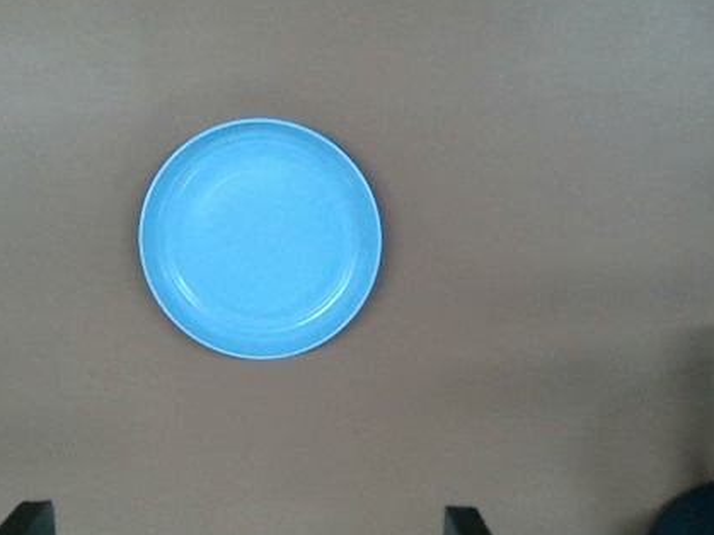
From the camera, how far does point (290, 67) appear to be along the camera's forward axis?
1.777ft

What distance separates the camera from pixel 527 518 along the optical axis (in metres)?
0.62

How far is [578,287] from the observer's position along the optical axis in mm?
590

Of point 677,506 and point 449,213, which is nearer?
point 449,213

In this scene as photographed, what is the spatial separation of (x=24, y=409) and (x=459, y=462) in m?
0.40

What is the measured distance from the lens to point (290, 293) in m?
0.57

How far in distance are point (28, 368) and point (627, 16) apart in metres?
0.59

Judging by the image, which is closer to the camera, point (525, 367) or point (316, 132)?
point (316, 132)

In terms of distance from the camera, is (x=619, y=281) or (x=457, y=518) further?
(x=619, y=281)

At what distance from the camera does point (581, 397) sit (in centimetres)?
60.8

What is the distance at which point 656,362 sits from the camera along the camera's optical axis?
0.61m

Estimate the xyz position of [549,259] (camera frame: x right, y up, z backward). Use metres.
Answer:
(0.164, 0.006, -0.584)

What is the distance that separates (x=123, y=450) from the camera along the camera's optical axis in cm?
58.5

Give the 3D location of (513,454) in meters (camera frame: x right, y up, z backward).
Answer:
(0.142, -0.171, -0.612)

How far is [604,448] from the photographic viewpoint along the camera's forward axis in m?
0.62

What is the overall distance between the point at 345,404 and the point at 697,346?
12.46 inches

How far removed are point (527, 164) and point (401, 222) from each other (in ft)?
0.38

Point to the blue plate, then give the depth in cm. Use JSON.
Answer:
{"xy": [261, 237], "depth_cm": 55.7}
